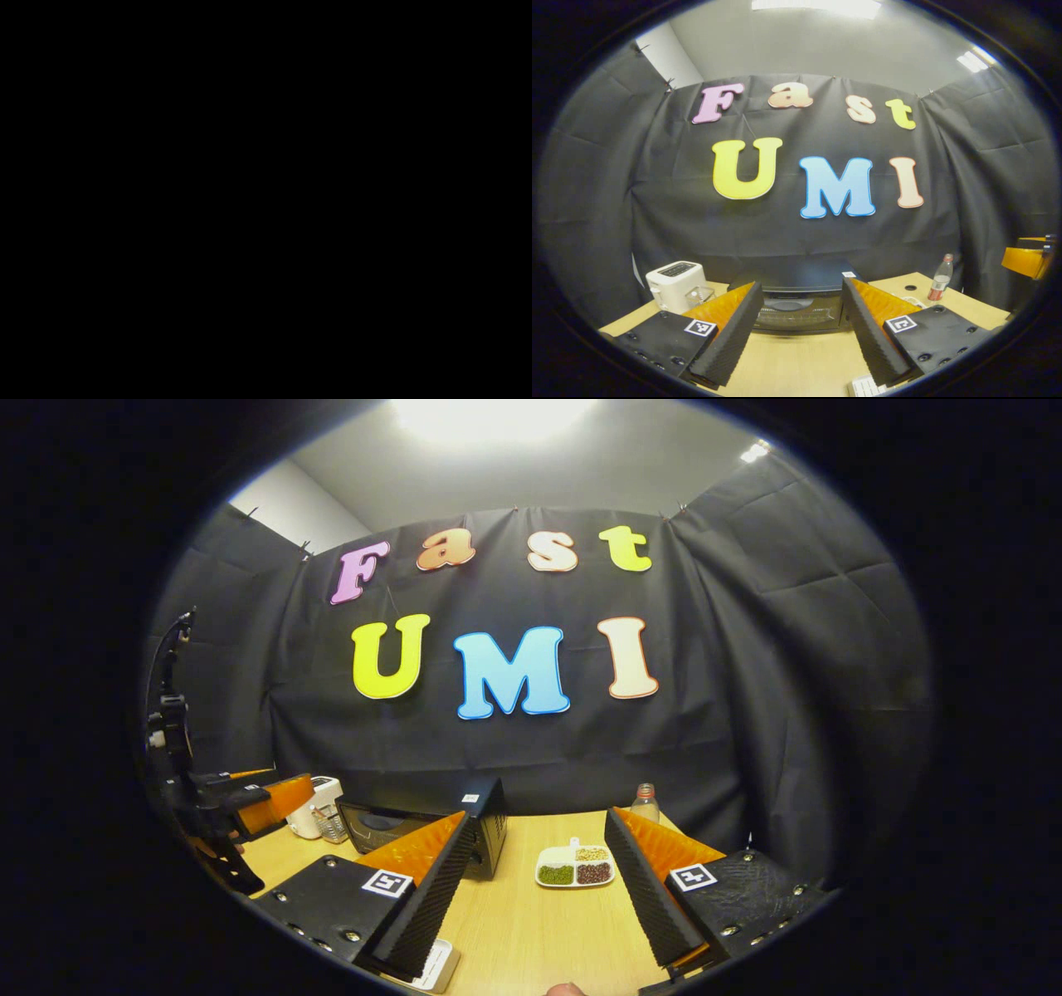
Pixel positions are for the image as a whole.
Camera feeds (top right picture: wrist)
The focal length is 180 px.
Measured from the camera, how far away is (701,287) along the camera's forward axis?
49.0cm

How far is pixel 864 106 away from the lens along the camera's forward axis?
0.94 metres

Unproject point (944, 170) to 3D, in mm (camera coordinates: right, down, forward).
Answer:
(1000, -226, 869)

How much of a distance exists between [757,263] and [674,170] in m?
0.70

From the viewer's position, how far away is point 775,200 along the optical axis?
0.80 metres

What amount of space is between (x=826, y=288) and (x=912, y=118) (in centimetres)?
131.7

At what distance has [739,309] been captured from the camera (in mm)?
94

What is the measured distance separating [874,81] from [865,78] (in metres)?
0.08

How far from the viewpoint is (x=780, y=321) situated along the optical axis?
0.36 metres

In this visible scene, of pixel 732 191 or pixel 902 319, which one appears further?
pixel 732 191

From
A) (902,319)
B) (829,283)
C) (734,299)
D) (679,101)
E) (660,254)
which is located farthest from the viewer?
(679,101)

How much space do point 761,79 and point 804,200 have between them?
40.17 inches

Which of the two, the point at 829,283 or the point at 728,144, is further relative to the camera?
the point at 728,144

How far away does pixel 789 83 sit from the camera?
950 millimetres

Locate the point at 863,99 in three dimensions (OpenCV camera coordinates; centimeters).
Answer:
(44.7, -76.1, 95.3)

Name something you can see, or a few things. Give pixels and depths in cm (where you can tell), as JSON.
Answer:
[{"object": "white plastic toaster", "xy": [674, 285], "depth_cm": 38.2}, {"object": "dark glass door", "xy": [796, 309]}, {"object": "red label", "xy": [936, 295]}, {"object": "small clear glass container", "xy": [698, 296]}]

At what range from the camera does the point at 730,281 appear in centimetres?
73.0

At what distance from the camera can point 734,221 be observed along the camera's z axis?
77.0 cm
